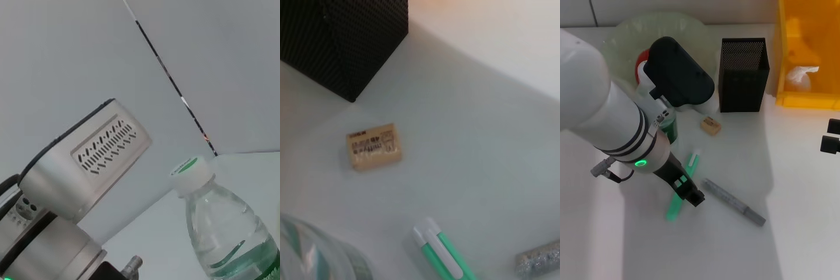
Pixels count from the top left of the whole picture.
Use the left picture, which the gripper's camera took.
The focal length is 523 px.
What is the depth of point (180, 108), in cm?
100.8
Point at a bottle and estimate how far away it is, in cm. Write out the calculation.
Location: (247, 270)
Endpoints: (206, 274), (271, 236)
Span in the image = √((271 - 206)² + (274 - 236)²) = 75 px
True span ≈ 5.9 cm
Depth = focal length × true span / span in the image = 523 × 5.9 / 75 = 41.1 cm
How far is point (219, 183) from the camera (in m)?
0.876
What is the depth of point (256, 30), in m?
0.735
